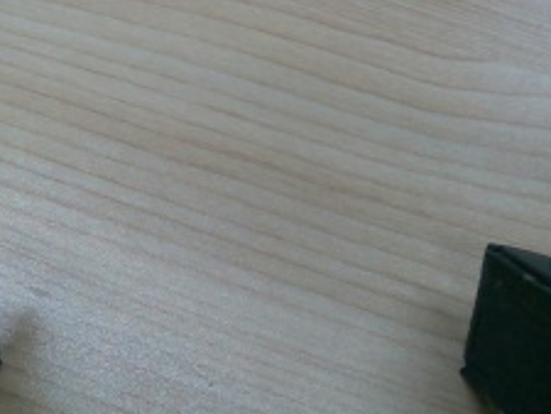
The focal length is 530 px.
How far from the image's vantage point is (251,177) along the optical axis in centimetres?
11.7

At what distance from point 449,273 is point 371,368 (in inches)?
1.04

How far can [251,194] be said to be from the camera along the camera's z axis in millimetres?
114

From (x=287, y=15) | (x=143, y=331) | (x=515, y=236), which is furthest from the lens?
(x=287, y=15)

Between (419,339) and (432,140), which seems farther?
(432,140)

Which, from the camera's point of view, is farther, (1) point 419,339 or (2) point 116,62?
(2) point 116,62

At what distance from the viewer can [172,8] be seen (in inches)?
5.53

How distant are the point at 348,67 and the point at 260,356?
7.6 centimetres

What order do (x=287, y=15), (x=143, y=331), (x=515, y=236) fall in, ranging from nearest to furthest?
(x=143, y=331)
(x=515, y=236)
(x=287, y=15)

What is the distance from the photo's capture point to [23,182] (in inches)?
4.25

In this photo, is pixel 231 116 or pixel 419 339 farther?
pixel 231 116

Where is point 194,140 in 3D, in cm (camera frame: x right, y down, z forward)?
(-1.8, -1.5, 11.9)

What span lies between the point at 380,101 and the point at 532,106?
0.116ft

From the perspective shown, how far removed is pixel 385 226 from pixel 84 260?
0.062 meters

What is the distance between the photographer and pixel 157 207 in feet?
0.360

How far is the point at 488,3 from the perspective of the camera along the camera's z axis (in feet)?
0.509

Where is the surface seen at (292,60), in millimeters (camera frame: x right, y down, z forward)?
(4, -36, 136)

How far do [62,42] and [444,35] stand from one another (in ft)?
0.319

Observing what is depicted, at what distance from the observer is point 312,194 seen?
0.117m

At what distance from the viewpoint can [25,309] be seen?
3.71 inches

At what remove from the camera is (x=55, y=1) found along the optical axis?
0.448ft

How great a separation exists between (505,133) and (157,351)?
93mm

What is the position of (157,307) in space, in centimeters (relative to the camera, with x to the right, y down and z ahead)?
(-2.2, 1.9, 9.9)
